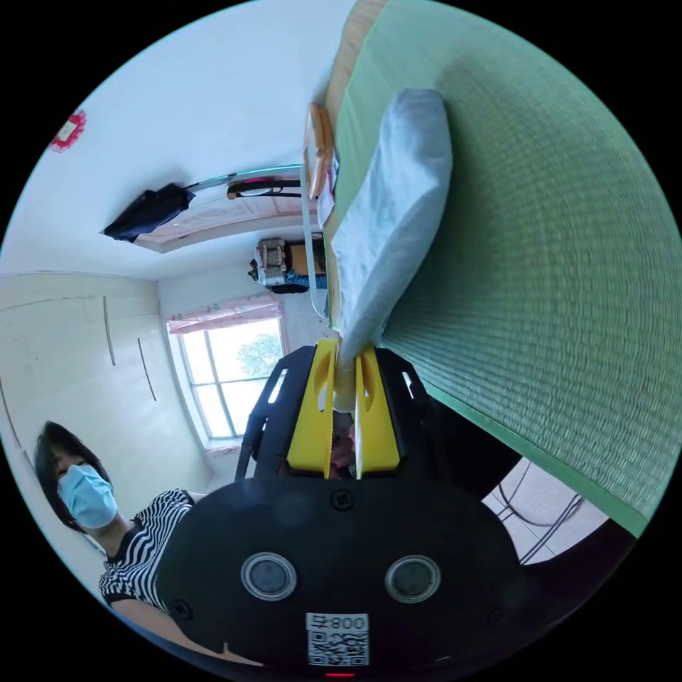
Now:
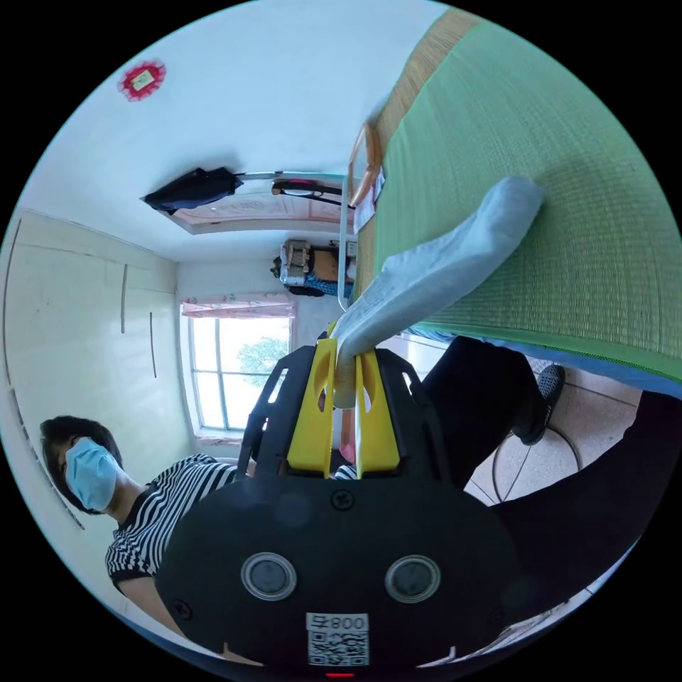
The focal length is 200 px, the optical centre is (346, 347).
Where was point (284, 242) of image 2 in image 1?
[257, 243]
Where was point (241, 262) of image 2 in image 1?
[219, 269]
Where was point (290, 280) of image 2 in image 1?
[270, 281]
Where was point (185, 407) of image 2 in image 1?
[190, 423]
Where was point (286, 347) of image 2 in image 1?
[280, 345]
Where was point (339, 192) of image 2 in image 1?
[298, 183]
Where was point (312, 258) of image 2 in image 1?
[289, 254]
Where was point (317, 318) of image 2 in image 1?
[305, 314]
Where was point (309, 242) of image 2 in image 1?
[282, 238]
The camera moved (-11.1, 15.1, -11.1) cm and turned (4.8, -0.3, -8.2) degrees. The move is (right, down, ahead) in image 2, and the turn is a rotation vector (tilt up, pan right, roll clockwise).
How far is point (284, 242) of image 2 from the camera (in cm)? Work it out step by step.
In image 1: (257, 243)
Lens distortion: too large to triangulate
Depth by eye ~ 284.8 cm
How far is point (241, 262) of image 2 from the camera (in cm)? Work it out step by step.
In image 1: (219, 269)
Lens distortion: too large to triangulate
Depth by eye ~ 341.0 cm
